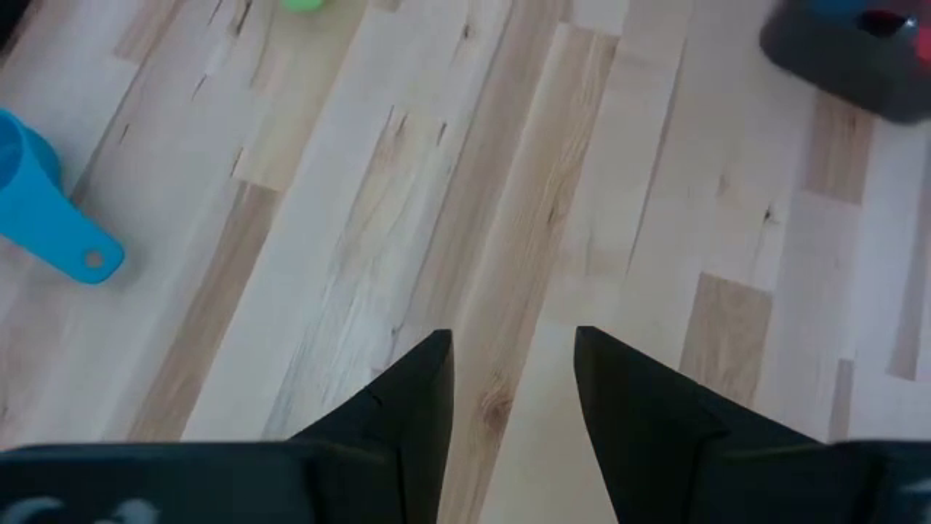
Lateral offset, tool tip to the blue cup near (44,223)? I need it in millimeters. Left: 249 mm.
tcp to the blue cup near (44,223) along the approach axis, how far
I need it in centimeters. 15.6 cm.
